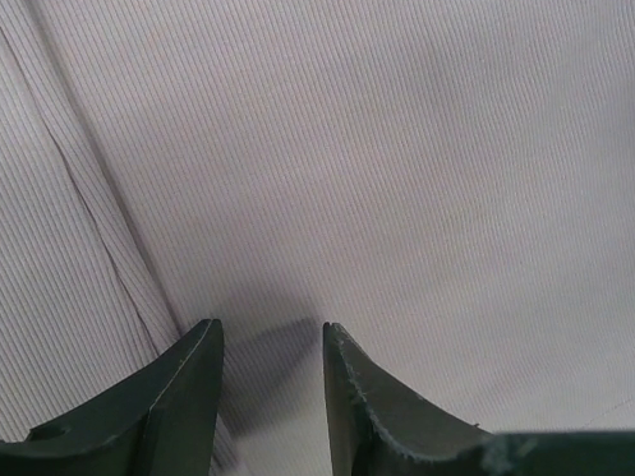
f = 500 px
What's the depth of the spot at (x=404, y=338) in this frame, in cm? 17.2 centimeters
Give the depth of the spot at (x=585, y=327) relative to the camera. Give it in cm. 19.6 centimeters
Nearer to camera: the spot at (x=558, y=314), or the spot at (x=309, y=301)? The spot at (x=309, y=301)
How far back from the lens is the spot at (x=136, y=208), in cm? 13.7 centimeters
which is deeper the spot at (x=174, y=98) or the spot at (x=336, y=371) The spot at (x=174, y=98)
